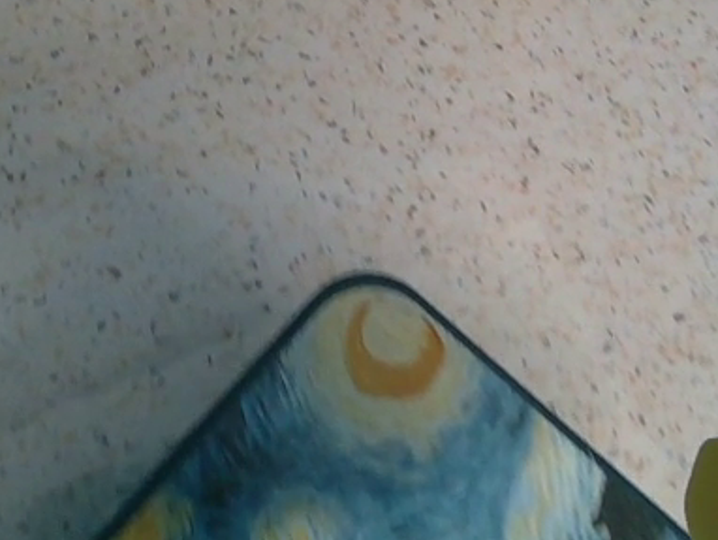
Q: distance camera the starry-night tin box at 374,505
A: 134 millimeters
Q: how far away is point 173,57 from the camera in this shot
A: 231 millimeters
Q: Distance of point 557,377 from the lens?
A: 231 millimeters
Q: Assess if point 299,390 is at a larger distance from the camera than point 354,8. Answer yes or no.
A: no
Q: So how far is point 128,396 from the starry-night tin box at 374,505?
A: 95 millimeters
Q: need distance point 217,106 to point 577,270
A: 128 millimeters
